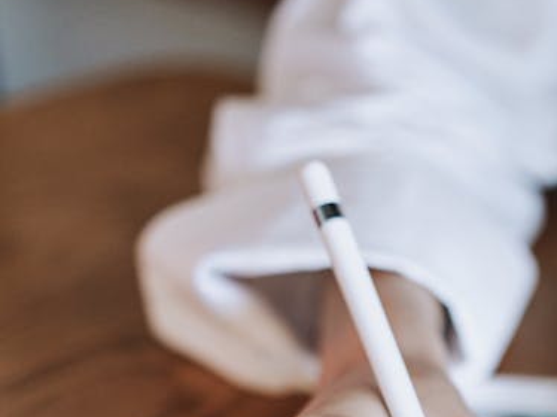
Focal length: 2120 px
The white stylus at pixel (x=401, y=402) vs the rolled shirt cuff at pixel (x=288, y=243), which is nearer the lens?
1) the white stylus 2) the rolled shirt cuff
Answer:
1)
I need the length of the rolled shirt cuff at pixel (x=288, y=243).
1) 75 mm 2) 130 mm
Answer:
2)
